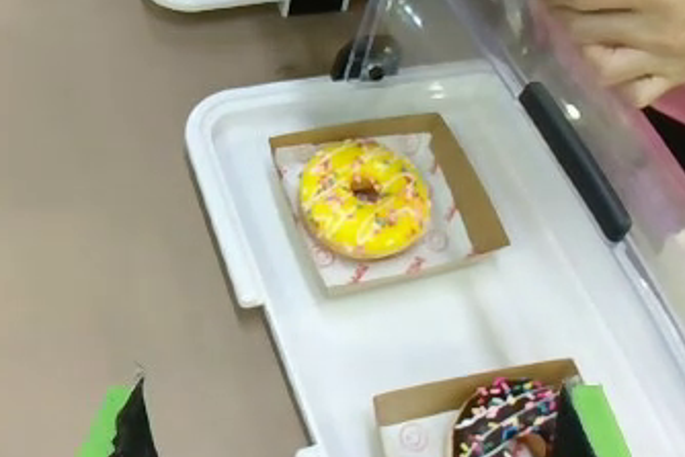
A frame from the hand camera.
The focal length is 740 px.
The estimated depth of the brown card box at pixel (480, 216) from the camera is 53.1 centimetres.
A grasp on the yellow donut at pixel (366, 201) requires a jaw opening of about 9.3 centimetres.
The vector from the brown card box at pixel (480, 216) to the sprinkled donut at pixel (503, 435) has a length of 17.2 centimetres.
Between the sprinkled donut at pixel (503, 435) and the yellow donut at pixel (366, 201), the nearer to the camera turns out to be the sprinkled donut.
